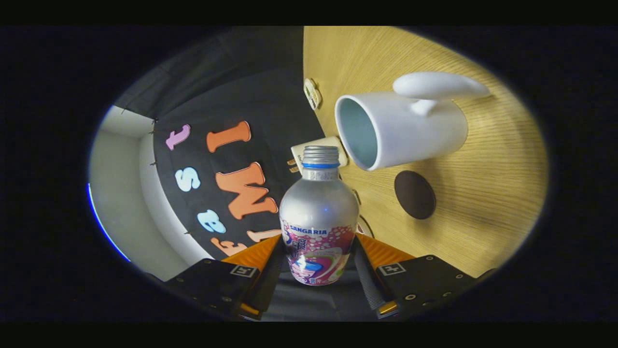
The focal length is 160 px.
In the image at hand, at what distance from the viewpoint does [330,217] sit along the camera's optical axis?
9.8cm

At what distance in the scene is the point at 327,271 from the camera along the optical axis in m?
0.114

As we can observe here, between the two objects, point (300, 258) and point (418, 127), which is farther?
point (300, 258)

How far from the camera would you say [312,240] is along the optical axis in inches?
4.01

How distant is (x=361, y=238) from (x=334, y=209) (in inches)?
1.99

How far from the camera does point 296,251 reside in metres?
0.111

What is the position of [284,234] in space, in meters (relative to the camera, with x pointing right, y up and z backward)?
(-0.021, -0.048, -0.115)

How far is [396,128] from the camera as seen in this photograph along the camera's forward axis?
0.232 feet

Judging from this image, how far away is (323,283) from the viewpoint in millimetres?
122

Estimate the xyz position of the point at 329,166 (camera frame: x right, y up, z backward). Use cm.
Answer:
(1.1, 1.0, -10.4)

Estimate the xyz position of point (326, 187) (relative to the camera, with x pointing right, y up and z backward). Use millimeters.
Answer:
(9, -6, -105)

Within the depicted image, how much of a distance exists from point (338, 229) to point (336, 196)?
0.026 meters

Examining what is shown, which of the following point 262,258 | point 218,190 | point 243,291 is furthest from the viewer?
point 218,190

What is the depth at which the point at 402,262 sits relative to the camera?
69mm

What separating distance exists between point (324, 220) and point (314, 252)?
0.032 m

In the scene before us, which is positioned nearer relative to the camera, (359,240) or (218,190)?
(359,240)

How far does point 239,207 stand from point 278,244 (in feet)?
2.370

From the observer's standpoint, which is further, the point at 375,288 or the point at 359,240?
the point at 359,240

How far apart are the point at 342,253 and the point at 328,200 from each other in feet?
0.186

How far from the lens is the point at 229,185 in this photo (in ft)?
2.287

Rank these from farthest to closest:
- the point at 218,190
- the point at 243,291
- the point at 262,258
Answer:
the point at 218,190 → the point at 262,258 → the point at 243,291

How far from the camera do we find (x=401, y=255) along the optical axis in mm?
85

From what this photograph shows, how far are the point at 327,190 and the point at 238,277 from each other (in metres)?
0.083
